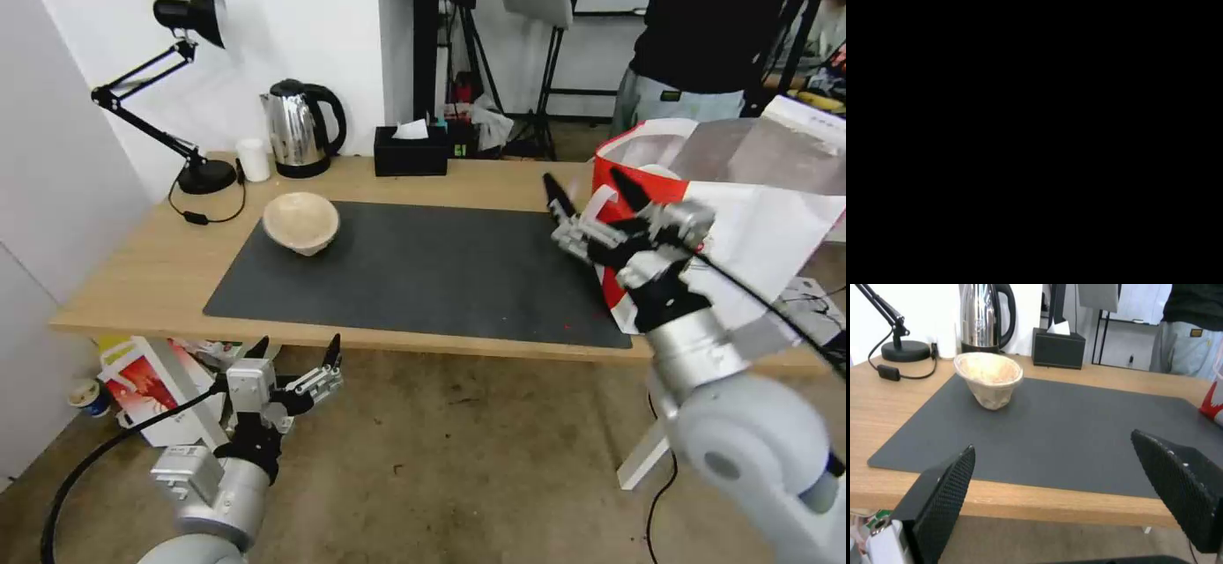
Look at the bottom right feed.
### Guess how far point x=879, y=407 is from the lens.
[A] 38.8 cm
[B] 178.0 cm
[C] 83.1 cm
A

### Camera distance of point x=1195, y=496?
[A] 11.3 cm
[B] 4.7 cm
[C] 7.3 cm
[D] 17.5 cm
C

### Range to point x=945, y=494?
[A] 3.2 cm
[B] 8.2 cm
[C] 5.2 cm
B

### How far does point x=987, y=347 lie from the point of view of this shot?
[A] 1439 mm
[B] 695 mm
B

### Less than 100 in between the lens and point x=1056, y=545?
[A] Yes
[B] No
A

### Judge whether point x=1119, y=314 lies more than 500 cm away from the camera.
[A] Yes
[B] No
B

